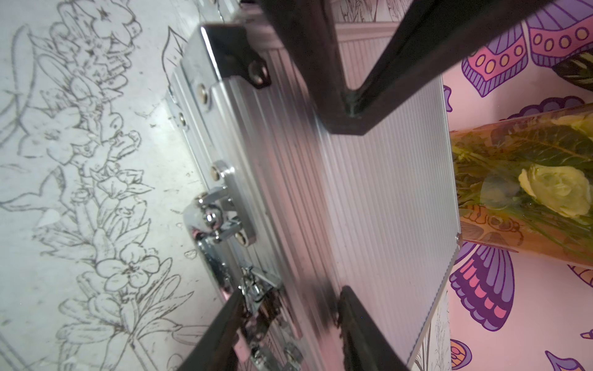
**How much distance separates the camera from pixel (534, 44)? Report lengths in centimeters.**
29.5 centimeters

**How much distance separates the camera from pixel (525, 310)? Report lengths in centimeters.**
35.1 centimeters

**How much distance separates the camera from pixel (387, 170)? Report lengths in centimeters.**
13.4 centimeters

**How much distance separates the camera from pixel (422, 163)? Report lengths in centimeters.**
17.5 centimeters

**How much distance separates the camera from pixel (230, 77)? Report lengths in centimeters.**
6.7 centimeters

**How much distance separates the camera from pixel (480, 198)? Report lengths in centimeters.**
25.1 centimeters

